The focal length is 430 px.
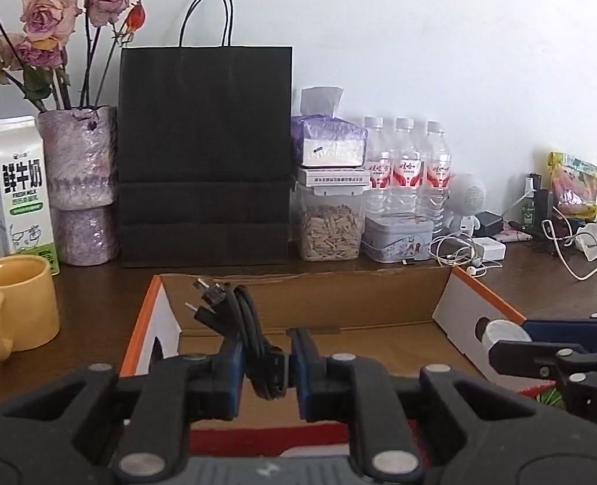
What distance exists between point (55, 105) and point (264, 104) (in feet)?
1.010

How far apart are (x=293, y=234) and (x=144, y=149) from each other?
27.4 cm

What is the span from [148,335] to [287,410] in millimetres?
126

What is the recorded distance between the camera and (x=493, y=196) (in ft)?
2.808

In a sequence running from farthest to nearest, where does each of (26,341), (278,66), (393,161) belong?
(393,161) > (278,66) > (26,341)

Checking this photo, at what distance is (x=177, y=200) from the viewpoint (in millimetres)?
613

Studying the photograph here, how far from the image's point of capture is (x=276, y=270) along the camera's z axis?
2.106ft

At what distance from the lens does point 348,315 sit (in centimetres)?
47.0

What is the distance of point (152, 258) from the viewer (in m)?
0.628

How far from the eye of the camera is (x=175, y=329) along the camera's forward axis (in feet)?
1.379

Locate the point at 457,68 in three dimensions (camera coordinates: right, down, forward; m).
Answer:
(0.312, -0.334, 0.753)

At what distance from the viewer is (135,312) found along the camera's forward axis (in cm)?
48.9

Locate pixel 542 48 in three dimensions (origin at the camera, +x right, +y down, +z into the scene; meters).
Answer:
(0.548, -0.420, 0.778)

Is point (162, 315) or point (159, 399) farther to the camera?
point (162, 315)

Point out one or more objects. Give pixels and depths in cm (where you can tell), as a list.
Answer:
- yellow mug [13, 306]: 35.5 cm
- cap [502, 332]
- open red cardboard box [297, 294]: 45.1 cm
- bundled black cable [241, 317]
- milk carton [21, 193]: 50.3 cm
- black paper bag [207, 152]: 60.3 cm

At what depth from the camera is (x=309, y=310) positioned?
460 millimetres

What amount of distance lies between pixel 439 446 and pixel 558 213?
3.100 feet

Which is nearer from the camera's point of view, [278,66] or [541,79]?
[278,66]
